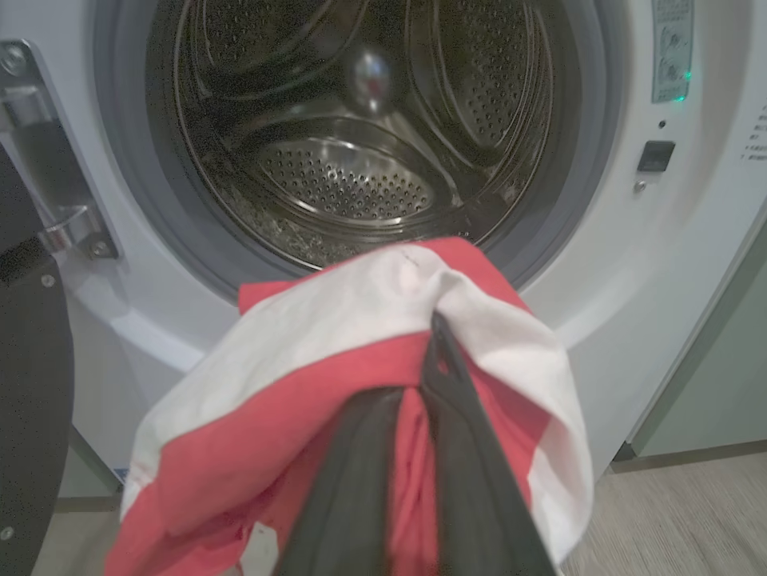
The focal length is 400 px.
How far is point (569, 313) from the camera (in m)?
0.367
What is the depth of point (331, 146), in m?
0.635
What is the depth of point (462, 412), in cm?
7.2
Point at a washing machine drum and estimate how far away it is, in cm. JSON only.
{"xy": [379, 121], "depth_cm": 62.8}
